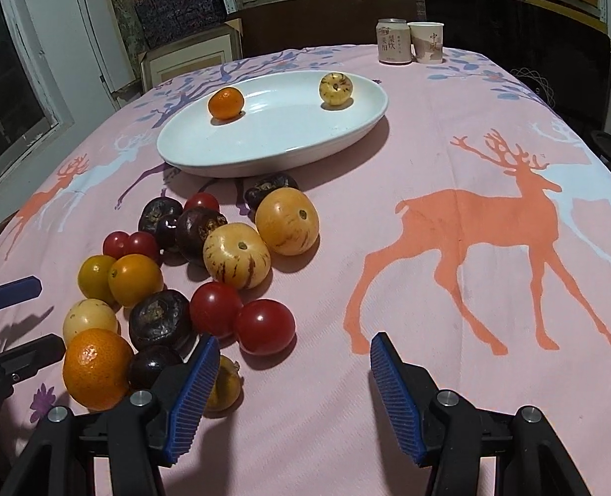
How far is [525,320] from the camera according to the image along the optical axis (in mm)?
136

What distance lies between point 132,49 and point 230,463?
6.568 feet

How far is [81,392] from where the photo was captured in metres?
0.11

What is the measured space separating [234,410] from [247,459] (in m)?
0.03

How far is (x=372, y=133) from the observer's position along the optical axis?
0.30 metres

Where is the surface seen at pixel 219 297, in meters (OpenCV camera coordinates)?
(-0.045, 0.026, 0.153)

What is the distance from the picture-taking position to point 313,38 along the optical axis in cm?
118.6

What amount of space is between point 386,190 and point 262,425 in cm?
18.6

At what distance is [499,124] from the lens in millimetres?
279

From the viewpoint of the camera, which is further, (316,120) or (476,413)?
(316,120)

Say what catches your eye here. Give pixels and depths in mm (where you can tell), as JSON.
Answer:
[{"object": "pale yellow fruit", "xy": [335, 89], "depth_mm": 319}, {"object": "orange", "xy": [97, 368], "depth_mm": 116}, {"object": "white oval plate", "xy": [274, 147]}, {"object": "drink can", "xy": [393, 41], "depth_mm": 453}, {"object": "paper cup", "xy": [428, 42], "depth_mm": 445}]

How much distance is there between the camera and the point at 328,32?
1152 mm

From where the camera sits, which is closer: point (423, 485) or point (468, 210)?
point (423, 485)

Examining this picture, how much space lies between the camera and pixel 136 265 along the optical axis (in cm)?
17.1

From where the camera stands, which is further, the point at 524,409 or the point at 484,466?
the point at 484,466

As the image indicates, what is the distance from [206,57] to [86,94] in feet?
2.18

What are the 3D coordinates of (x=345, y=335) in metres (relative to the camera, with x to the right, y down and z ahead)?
(0.021, 0.045, 0.153)

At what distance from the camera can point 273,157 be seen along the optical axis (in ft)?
0.73
